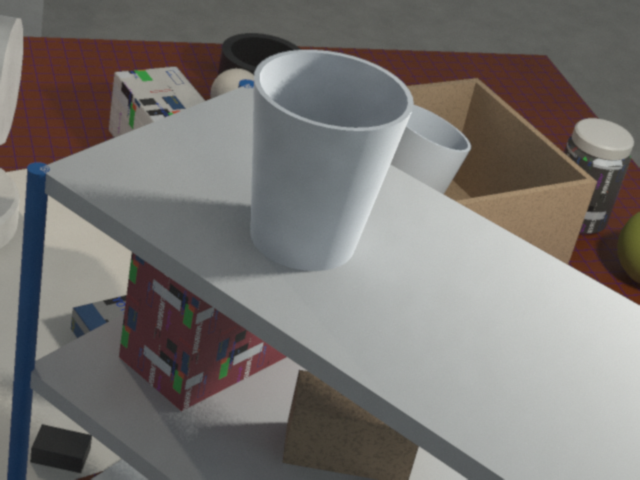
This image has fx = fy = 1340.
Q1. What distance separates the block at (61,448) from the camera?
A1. 991 mm

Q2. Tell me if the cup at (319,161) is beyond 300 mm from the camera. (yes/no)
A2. yes

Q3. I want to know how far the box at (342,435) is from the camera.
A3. 794 mm

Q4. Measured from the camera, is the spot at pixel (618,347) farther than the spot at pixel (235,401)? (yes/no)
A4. no

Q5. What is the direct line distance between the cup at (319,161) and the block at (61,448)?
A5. 419 mm

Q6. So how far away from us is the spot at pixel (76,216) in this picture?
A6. 1264 mm

